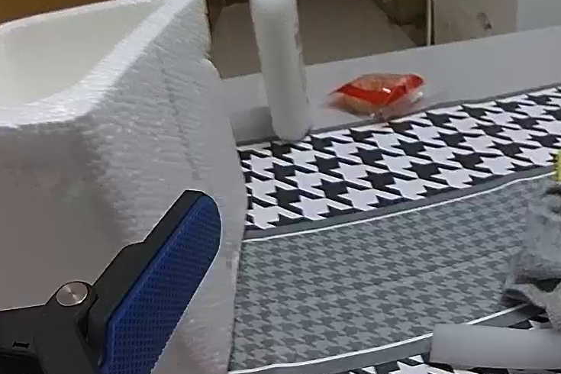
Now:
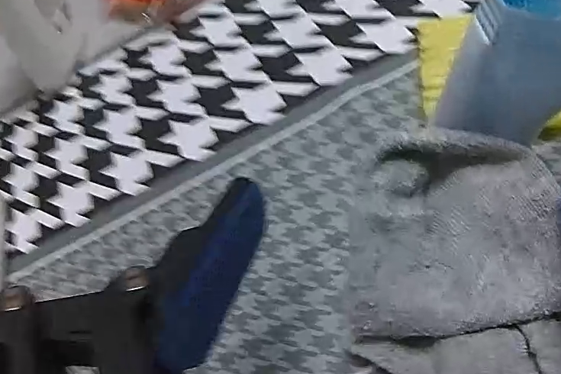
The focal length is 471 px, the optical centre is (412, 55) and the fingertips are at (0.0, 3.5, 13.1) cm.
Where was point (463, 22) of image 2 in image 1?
out of view
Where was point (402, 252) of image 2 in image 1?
[550, 236]
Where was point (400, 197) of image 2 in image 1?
[552, 211]
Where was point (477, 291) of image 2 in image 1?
out of view
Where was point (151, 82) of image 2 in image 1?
[375, 153]
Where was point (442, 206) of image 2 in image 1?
out of view
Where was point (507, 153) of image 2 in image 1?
out of view
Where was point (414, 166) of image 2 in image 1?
[560, 198]
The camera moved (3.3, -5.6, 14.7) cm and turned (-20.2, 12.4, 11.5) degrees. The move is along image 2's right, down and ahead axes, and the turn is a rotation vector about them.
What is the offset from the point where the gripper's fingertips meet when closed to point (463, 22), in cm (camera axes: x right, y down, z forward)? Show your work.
Match in image 1: out of view, so can't triangulate
Depth ≈ 21.9 cm
Right of the camera = (x - centre x) × depth / focal length = (463 - 412) × 21.9 / 471 = 2.4 cm
Down from the camera = (y - centre y) × depth / focal length = (22 - 55) × 21.9 / 471 = -1.5 cm
Offset = (right, down, depth) - fingertips = (2.4, -1.5, 21.9) - (0.0, 3.5, 13.1) = (2.4, -5.0, 8.8) cm
Would the fingertips close on that exact spot? no
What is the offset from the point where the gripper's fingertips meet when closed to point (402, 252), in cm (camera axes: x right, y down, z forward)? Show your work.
Match in image 1: (550, 236)
Lens distortion: significant, but it mostly cancels in the depth
With the camera's turn undone = (550, 236) rotated by (20.2, -12.4, -11.5) degrees = (453, 41)
Parallax in y = 41 - 252 = -211 px
Pixels from centre = 41 - 55 = -14 px
Depth = (focal length × move down - pixels from centre × move ahead) / parallax = (471 × (-5.6) - (-14) × 14.7) / (-211) = (-2637.6 - (-205.8)) / (-211) = -2431.8 / (-211) = 11.5 cm
Right of the camera ≈ -0.3 cm
Down from the camera ≈ 5.1 cm
Offset = (right, down, depth) - fingertips = (-0.3, 5.1, 11.5) - (0.0, 3.5, 13.1) = (-0.3, 1.6, -1.6) cm
Would the fingertips close on that exact spot? maybe
